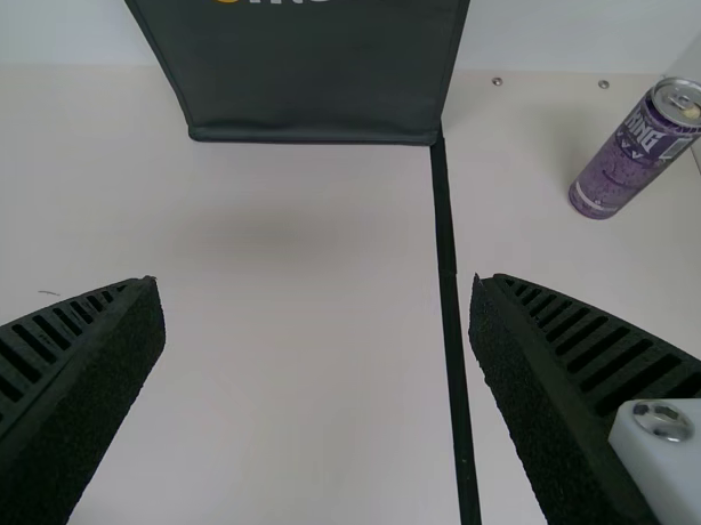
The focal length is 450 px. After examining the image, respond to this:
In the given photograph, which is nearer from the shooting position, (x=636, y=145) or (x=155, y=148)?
(x=636, y=145)

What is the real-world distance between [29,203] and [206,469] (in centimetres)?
36.0

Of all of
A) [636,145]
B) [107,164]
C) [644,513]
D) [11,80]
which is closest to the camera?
[644,513]

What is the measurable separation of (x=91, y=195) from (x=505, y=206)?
470 millimetres

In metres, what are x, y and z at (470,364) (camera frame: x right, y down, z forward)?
(0.116, 0.098, 0.432)

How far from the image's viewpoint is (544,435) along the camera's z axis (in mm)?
75

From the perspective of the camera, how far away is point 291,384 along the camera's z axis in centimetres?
42.3

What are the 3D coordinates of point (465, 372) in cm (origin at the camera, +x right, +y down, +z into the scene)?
(11.0, 10.5, 42.9)

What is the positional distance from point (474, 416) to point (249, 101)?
15.63 inches

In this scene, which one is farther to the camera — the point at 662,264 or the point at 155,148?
the point at 155,148

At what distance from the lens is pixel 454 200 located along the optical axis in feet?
1.670

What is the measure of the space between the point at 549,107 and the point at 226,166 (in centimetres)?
41.1

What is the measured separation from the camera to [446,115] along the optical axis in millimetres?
561

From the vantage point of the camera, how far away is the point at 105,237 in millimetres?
484

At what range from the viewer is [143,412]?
410 millimetres

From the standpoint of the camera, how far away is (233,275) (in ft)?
1.534

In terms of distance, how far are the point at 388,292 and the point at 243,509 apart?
0.776ft

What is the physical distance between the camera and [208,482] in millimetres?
387

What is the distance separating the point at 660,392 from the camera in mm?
70

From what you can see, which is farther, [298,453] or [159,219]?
[159,219]

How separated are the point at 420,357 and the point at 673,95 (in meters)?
0.317

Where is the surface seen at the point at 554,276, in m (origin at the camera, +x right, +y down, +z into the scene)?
(0.215, 0.015, 0.472)

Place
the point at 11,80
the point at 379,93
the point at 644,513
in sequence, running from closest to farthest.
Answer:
the point at 644,513 < the point at 379,93 < the point at 11,80
